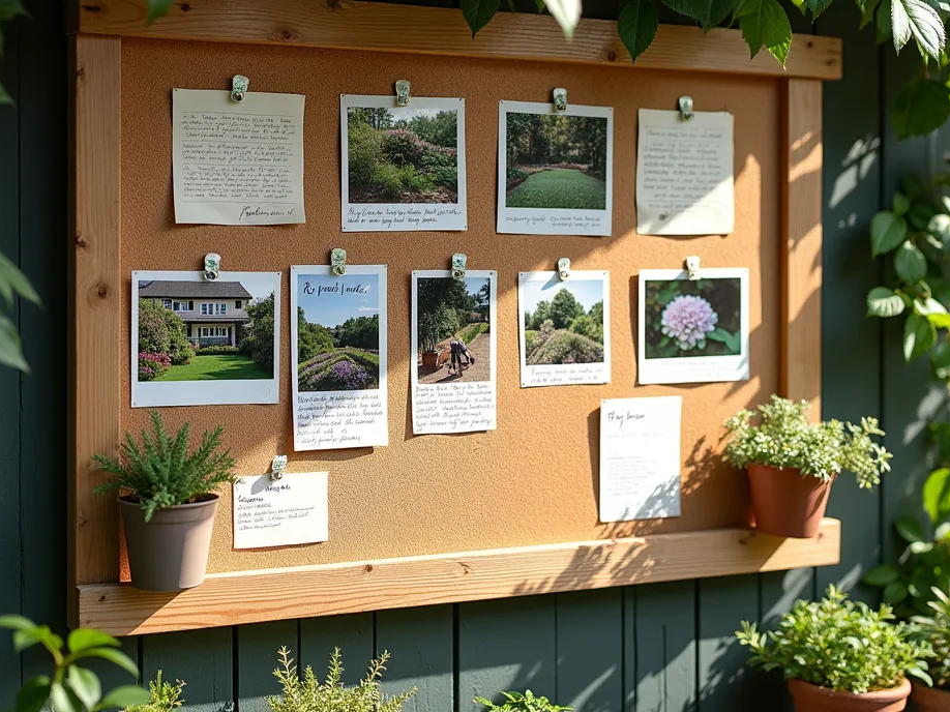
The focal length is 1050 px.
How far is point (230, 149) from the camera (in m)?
1.92
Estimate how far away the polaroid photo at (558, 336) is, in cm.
216.4
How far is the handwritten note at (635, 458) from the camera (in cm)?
222.5
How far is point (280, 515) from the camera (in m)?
1.96
